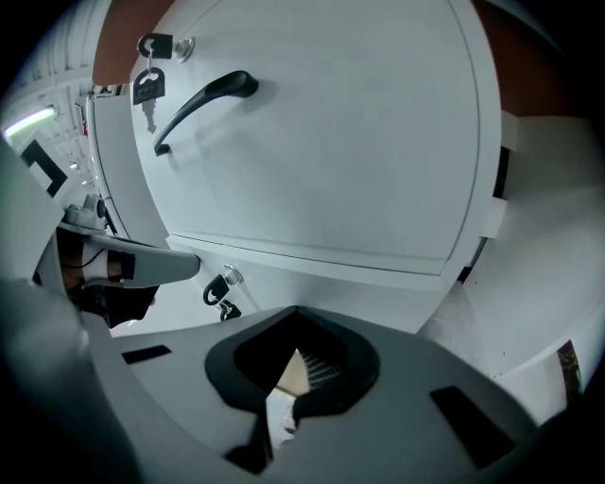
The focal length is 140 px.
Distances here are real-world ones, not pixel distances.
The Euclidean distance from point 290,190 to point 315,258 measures 4 centimeters.
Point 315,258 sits 8 centimeters from the camera.
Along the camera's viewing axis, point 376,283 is 9 centimeters out.
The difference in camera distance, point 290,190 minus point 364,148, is 2 centimeters.
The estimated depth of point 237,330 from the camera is 6 centimeters.
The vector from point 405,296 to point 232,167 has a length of 14 centimeters.
